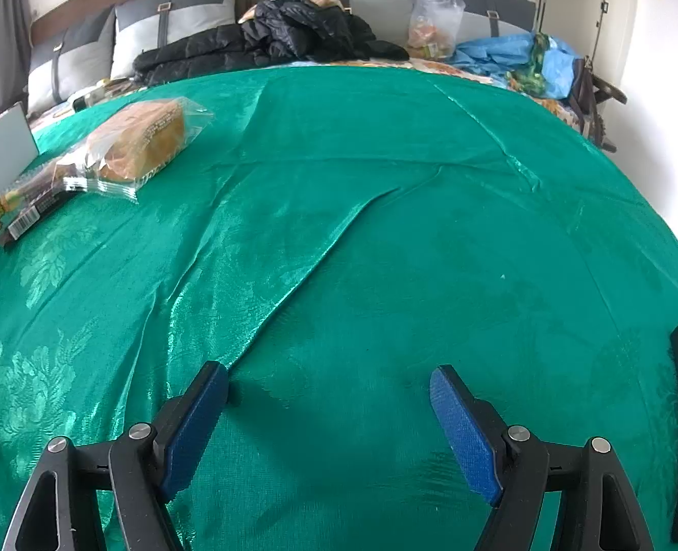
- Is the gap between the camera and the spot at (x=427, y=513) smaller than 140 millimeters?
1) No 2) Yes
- 2)
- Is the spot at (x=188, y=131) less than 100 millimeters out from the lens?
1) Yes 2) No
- 2)
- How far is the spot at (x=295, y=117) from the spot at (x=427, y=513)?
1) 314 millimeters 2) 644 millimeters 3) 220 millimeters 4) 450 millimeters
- 1)
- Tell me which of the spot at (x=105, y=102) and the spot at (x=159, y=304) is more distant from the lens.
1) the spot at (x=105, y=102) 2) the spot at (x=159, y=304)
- 1)
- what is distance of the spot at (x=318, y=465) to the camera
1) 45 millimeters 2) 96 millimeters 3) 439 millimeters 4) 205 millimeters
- 2)
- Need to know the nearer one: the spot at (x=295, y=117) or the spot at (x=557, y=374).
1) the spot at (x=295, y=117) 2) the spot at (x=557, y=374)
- 2)
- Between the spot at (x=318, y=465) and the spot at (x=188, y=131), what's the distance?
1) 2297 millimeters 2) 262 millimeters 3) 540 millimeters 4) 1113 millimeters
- 2)
